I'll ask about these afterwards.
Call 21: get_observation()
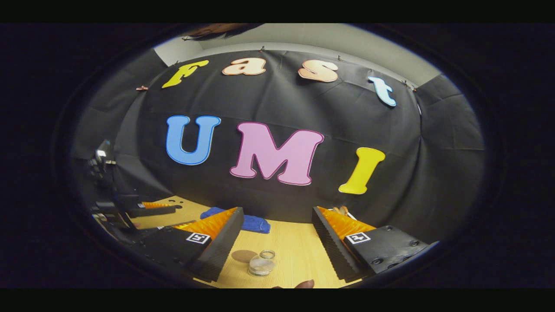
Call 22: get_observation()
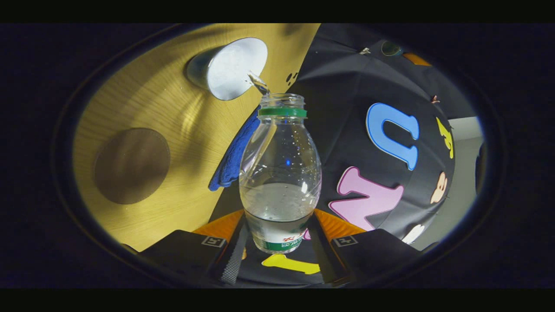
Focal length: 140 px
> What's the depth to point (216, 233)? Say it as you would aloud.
ninety-four millimetres
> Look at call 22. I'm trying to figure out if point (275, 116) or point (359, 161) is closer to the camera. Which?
point (275, 116)
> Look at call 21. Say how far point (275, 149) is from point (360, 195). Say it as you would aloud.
six hundred six millimetres
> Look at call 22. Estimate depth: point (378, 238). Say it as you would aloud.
sixty-seven millimetres
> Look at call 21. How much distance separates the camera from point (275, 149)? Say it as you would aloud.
six hundred ninety-four millimetres
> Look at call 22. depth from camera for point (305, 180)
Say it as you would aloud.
ninety-six millimetres
